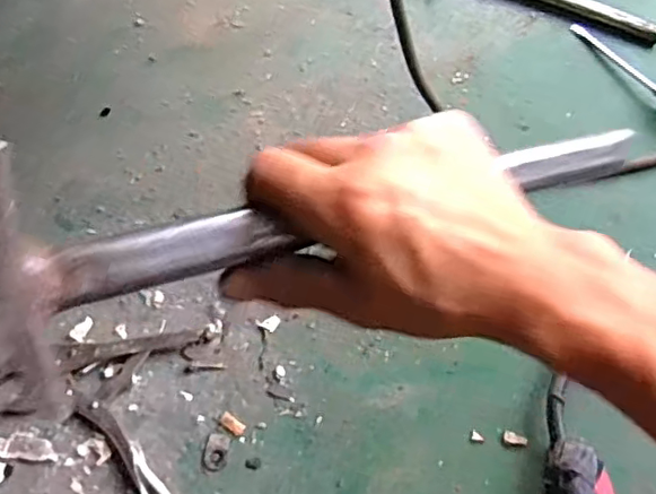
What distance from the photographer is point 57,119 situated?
798 mm

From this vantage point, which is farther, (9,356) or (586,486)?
(9,356)

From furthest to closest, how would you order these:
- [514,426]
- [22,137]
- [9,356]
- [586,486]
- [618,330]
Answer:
1. [22,137]
2. [9,356]
3. [514,426]
4. [586,486]
5. [618,330]

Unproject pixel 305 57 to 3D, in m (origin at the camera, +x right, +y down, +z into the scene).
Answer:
(-0.027, -0.237, 0.815)

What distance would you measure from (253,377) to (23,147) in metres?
0.394

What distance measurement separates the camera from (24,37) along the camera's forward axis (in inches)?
33.81

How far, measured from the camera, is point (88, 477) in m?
0.627

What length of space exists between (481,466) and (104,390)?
1.248 feet

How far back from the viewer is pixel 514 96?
76.6cm

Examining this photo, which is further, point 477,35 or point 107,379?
point 477,35

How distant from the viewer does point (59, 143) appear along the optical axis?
0.778 m

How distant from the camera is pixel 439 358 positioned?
0.643 m

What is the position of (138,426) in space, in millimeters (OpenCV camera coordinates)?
(-187, 178, 646)

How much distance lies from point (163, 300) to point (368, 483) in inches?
11.19

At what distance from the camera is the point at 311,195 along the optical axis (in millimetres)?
240

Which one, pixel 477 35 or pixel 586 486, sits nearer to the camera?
pixel 586 486

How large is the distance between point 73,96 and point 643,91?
0.688 metres

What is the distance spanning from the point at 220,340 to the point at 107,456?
0.495ft

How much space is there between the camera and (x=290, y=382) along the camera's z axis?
642 mm

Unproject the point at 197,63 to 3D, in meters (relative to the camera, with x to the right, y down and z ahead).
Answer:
(-0.161, -0.227, 0.820)

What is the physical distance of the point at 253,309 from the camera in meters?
0.680

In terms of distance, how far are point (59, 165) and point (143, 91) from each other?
137mm

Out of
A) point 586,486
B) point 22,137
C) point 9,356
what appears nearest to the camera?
point 586,486
